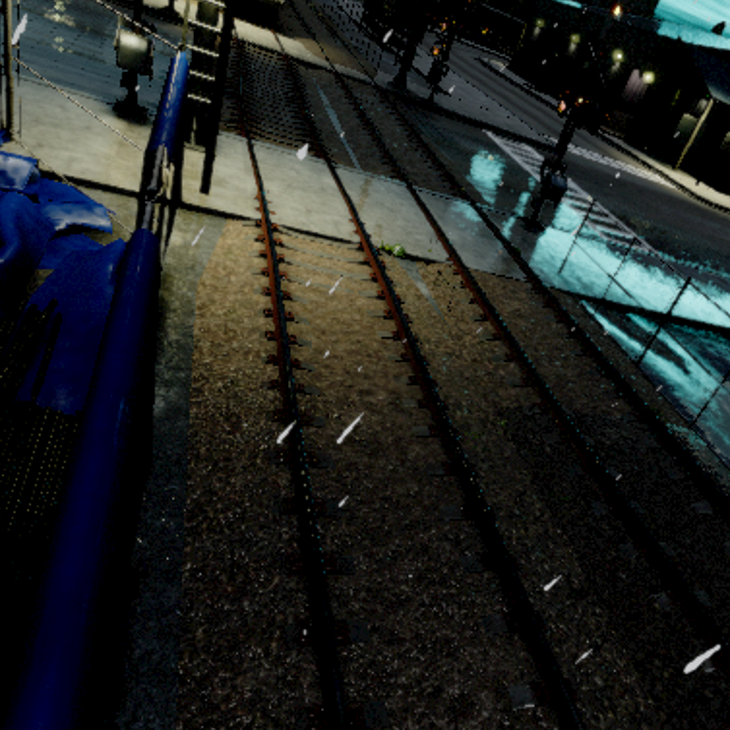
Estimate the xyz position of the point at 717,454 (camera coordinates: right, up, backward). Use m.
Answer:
(6.36, -1.60, -10.32)

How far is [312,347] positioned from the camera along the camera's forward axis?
9461 mm

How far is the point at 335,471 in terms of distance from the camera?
7.28 m

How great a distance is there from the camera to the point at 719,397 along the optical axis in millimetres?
13376

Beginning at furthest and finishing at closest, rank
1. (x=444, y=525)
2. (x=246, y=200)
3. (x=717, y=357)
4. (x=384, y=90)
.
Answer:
(x=384, y=90) → (x=717, y=357) → (x=246, y=200) → (x=444, y=525)

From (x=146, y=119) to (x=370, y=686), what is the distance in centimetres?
1478

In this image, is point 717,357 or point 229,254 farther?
point 717,357

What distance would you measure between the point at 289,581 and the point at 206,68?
491 inches

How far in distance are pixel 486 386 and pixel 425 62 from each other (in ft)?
146

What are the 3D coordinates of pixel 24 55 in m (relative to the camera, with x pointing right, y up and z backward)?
(-8.68, 7.99, -18.25)

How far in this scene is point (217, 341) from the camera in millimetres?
9035

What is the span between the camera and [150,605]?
18.1 ft

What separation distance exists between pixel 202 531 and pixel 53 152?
31.1 ft

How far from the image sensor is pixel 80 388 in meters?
7.42

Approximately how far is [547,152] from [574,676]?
33.3 m

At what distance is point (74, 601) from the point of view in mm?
1930

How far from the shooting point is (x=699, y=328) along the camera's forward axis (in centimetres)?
1658

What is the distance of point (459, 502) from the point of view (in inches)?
290

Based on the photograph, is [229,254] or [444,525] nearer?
[444,525]

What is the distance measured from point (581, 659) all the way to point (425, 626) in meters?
1.68

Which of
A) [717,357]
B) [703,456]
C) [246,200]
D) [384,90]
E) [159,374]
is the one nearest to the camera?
[159,374]

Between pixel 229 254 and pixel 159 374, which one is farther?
pixel 229 254

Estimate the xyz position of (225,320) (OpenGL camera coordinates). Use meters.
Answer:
(-1.98, 0.62, -9.56)
